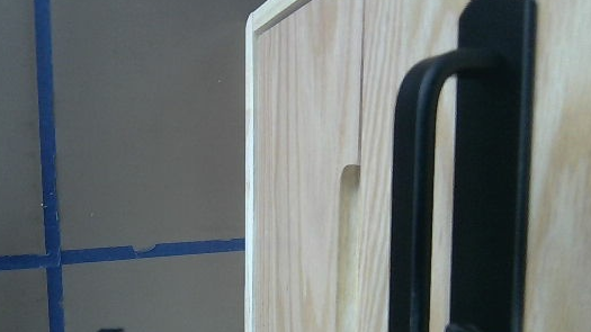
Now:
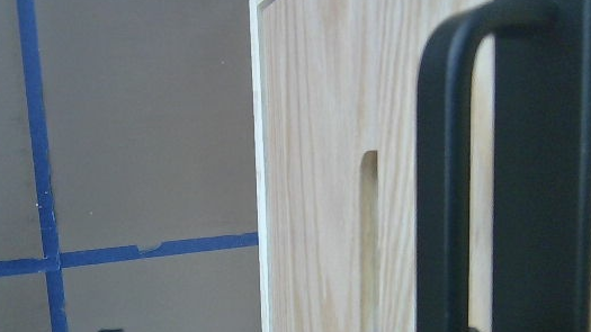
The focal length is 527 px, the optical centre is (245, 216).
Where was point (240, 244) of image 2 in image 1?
[228, 249]
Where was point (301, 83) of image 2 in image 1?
[290, 104]
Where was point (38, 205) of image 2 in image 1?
[43, 205]
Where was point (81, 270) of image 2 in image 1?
[80, 267]
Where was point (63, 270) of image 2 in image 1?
[63, 267]
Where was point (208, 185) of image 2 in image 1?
[201, 192]
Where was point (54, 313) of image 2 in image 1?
[52, 306]
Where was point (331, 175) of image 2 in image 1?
[315, 186]
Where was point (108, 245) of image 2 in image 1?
[106, 245]
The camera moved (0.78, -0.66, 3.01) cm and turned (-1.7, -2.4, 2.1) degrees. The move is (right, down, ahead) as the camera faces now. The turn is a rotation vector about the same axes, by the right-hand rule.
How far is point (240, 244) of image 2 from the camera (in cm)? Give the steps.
Match in image 1: (228, 249)
Lens distortion: small
With the camera's turn undone = (228, 249) rotated by (1.7, 2.4, -2.1) degrees = (251, 234)
Parallax in x = 251 - 240 = 11 px
Pixels from centre = 251 - 245 = 6 px
Depth = (focal length · move right - pixels from centre · move ahead) / parallax = (527 · 0.78 - 6 · 3.01) / 11 = (411.06 - 18.06) / 11 = 393 / 11 = 35.7 cm
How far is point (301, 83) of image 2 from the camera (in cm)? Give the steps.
Match in image 1: (290, 104)
Lens distortion: small
With the camera's turn undone = (290, 104) rotated by (1.7, 2.4, -2.1) degrees = (308, 85)
Parallax in x = 308 - 301 = 7 px, too small to triangulate
Depth by eye ≈ 28.0 cm
